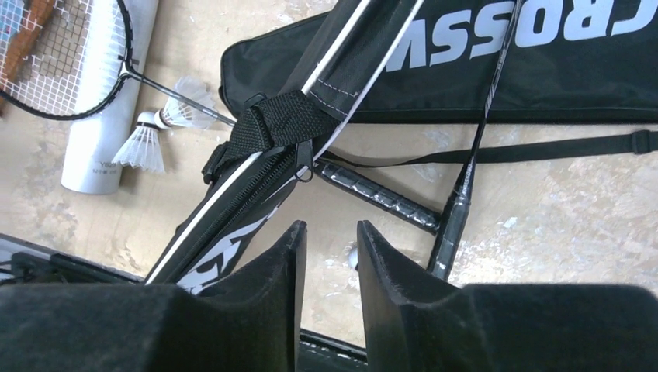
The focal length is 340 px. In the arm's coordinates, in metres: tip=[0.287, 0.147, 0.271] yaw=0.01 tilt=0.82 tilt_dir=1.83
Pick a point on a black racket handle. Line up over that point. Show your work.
Black racket handle: pixel (352, 182)
Spot straight below the gripper: (389, 181)
Offset right in the picture ≈ -0.039 m
Offset up in the picture ≈ 0.000 m
Picture right, in the arm's axes = (cos(yaw), sin(yaw)) = (cos(0.01), sin(0.01)) = (1.000, 0.010)
Picture up, in the arm's axes = (-sin(yaw), cos(yaw)) = (-0.010, 1.000)
Move = offset right · picture right + offset up · picture up = -0.039 · (1.000, 0.010) + 0.000 · (-0.010, 1.000) = (-0.039, 0.000) m
Goal = tip + move = (0.287, 0.147) + (-0.039, 0.000) = (0.248, 0.147) m
Distance to move = √((-0.039)² + 0.000²) = 0.039 m
Lined up before moving (within 0.02 m)? 0.039 ≥ 0.02, so no
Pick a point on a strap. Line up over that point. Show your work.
Strap: pixel (638, 142)
Spot straight below the gripper: (389, 181)
Offset right in the picture ≈ 0.248 m
Offset up in the picture ≈ 0.045 m
Picture right, in the arm's axes = (cos(yaw), sin(yaw)) = (cos(0.01), sin(0.01)) = (1.000, 0.010)
Picture up, in the arm's axes = (-sin(yaw), cos(yaw)) = (-0.010, 1.000)
Move = offset right · picture right + offset up · picture up = 0.248 · (1.000, 0.010) + 0.045 · (-0.010, 1.000) = (0.248, 0.047) m
Goal = tip + move = (0.287, 0.147) + (0.248, 0.047) = (0.535, 0.194) m
Distance to move = √(0.248² + 0.047²) = 0.252 m
Lined up before moving (within 0.02 m)? 0.252 ≥ 0.02, so no
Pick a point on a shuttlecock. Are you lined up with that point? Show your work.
Shuttlecock: pixel (140, 153)
Spot straight below the gripper: (389, 181)
Offset right in the picture ≈ -0.310 m
Offset up in the picture ≈ 0.033 m
Picture right, in the arm's axes = (cos(yaw), sin(yaw)) = (cos(0.01), sin(0.01)) = (1.000, 0.010)
Picture up, in the arm's axes = (-sin(yaw), cos(yaw)) = (-0.010, 1.000)
Move = offset right · picture right + offset up · picture up = -0.310 · (1.000, 0.010) + 0.033 · (-0.010, 1.000) = (-0.310, 0.030) m
Goal = tip + move = (0.287, 0.147) + (-0.310, 0.030) = (-0.023, 0.177) m
Distance to move = √((-0.310)² + 0.030²) = 0.311 m
Lined up (within 0.02 m)? 0.311 ≥ 0.02, so no
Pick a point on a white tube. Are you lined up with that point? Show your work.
White tube: pixel (99, 135)
Spot straight below the gripper: (389, 181)
Offset right in the picture ≈ -0.358 m
Offset up in the picture ≈ 0.056 m
Picture right, in the arm's axes = (cos(yaw), sin(yaw)) = (cos(0.01), sin(0.01)) = (1.000, 0.010)
Picture up, in the arm's axes = (-sin(yaw), cos(yaw)) = (-0.010, 1.000)
Move = offset right · picture right + offset up · picture up = -0.358 · (1.000, 0.010) + 0.056 · (-0.010, 1.000) = (-0.359, 0.052) m
Goal = tip + move = (0.287, 0.147) + (-0.359, 0.052) = (-0.072, 0.199) m
Distance to move = √((-0.359)² + 0.052²) = 0.363 m
Lined up (within 0.02 m)? 0.363 ≥ 0.02, so no
